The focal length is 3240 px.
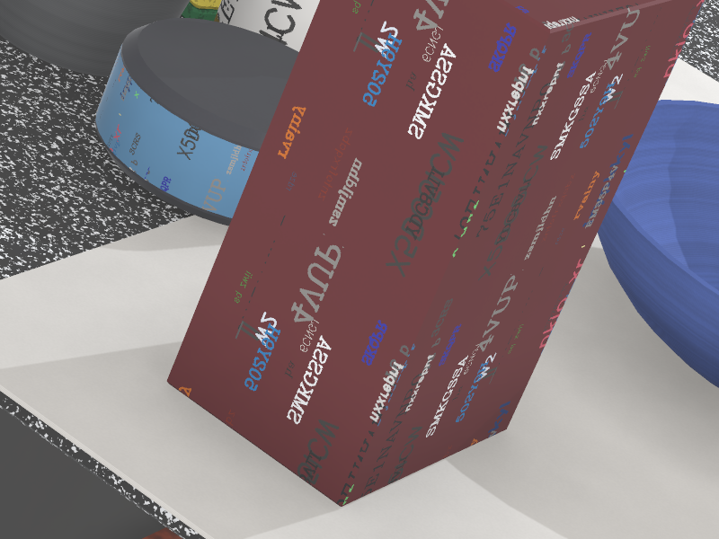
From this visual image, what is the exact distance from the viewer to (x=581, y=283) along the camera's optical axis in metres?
1.099

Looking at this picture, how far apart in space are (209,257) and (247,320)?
0.335 ft

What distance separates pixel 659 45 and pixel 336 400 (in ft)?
0.443

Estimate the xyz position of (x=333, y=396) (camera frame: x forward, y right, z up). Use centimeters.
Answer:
(90.4, -0.7, -3.5)

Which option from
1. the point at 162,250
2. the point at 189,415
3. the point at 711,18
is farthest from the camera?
the point at 711,18

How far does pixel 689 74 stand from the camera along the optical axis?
131.0 cm

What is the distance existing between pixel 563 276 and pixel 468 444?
0.059m

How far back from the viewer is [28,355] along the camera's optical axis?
920mm

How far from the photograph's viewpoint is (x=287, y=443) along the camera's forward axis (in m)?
0.915

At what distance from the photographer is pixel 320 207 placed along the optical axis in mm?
894

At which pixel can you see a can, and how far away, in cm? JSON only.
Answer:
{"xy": [192, 110], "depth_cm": 102.1}

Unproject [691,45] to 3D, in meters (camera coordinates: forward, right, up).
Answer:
(1.345, 0.138, 0.093)

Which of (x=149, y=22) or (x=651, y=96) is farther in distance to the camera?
(x=149, y=22)

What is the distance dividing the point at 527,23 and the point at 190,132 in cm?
20.0

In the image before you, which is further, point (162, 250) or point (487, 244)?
point (162, 250)

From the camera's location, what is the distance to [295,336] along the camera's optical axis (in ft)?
2.974

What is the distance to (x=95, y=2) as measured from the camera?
1083mm

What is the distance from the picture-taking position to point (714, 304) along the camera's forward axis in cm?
100.7
